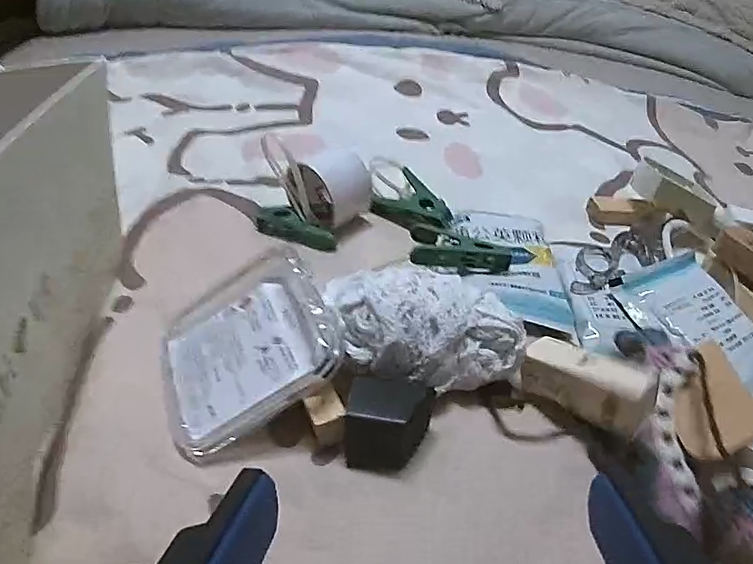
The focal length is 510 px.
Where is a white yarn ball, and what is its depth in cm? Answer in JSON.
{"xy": [426, 326], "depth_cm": 18.9}
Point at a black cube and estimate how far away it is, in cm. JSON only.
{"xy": [388, 426], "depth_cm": 17.0}
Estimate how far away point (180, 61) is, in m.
0.399
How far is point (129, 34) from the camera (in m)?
0.566
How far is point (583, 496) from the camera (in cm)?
18.2
